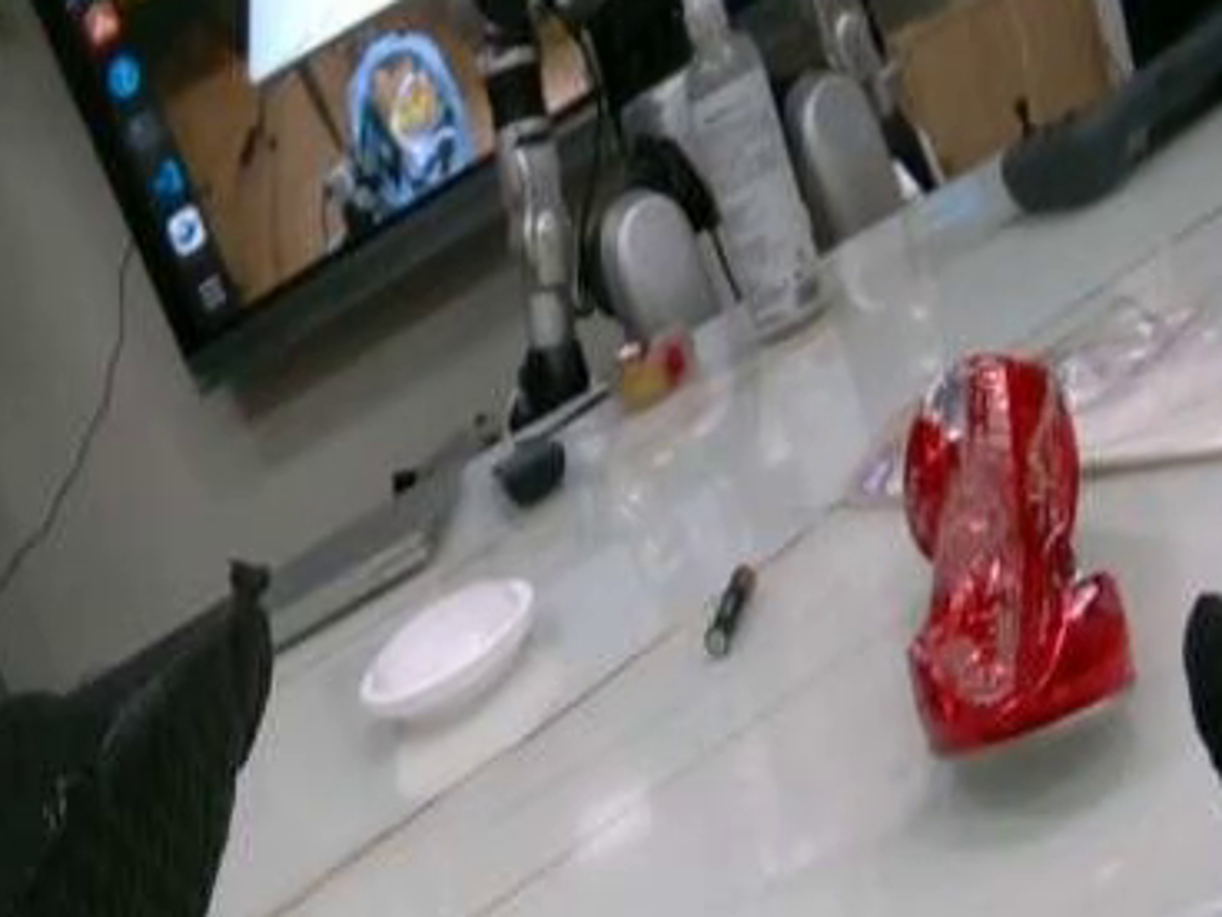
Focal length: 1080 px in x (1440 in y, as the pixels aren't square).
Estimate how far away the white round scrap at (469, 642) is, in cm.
52.6
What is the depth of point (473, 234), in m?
2.48
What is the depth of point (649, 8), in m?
1.04
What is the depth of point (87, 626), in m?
2.68
